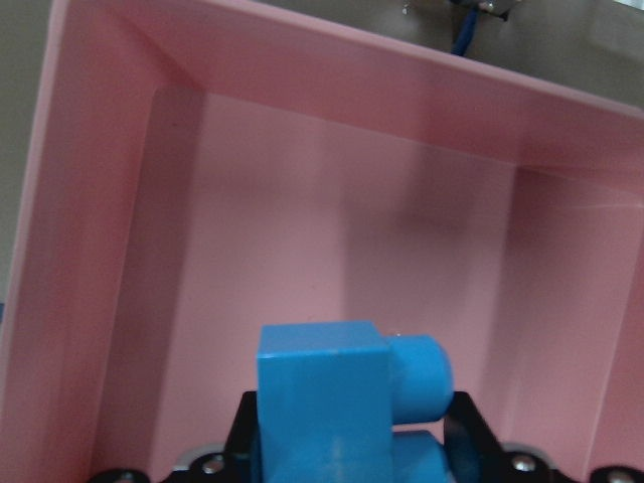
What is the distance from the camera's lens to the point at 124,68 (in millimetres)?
184

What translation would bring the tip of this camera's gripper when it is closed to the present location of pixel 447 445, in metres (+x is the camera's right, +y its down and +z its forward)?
(0.021, -0.002, -0.033)

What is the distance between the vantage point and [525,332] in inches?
10.64

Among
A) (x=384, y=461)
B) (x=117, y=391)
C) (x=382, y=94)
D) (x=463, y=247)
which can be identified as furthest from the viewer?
(x=463, y=247)

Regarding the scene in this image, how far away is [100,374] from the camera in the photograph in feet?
0.729

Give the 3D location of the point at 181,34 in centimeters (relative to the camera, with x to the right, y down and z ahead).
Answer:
(-5.1, -7.2, 16.3)

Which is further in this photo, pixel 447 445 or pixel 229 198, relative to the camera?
pixel 229 198

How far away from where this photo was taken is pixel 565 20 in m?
0.257

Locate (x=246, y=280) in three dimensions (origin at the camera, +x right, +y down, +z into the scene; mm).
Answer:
(-42, 20, 241)

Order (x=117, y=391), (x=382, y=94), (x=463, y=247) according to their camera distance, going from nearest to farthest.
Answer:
1. (x=382, y=94)
2. (x=117, y=391)
3. (x=463, y=247)

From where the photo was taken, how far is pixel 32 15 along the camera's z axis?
219 millimetres

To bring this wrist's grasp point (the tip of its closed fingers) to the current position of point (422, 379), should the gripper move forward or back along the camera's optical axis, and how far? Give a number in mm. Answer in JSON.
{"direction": "back", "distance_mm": 28}

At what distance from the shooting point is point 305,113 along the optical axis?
0.772ft

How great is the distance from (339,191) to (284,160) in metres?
0.033

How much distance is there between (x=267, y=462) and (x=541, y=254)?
8.30 inches

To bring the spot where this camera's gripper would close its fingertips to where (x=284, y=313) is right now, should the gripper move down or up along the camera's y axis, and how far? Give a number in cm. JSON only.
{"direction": "up", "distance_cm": 2.0}

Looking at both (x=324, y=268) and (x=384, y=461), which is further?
(x=324, y=268)

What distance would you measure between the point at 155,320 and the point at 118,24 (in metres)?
0.139

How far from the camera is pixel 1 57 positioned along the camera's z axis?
21.9 cm

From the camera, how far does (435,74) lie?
158 millimetres

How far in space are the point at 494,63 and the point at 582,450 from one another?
236mm

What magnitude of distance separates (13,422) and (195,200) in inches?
4.80

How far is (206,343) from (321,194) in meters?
0.097

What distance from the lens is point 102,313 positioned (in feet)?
0.682

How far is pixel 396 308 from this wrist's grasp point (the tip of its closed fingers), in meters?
0.102

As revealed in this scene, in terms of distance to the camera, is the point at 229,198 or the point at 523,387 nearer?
the point at 229,198

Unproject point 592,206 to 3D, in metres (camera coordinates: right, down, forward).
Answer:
(0.154, -0.020, 0.269)
